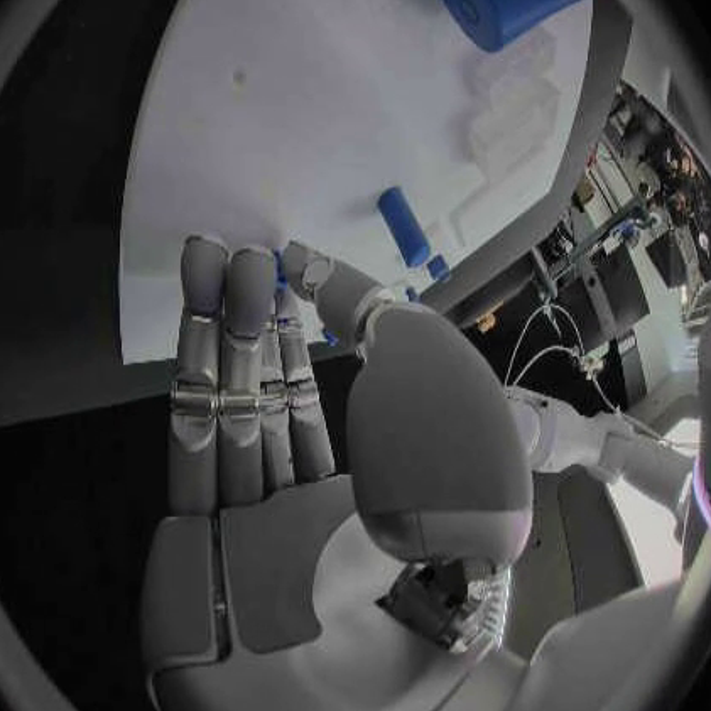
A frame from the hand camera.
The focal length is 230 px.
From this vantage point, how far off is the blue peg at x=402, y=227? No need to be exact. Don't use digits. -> Eleven centimetres.
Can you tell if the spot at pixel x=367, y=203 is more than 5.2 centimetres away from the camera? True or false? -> True.
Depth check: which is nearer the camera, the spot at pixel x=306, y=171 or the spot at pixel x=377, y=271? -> The spot at pixel x=306, y=171.
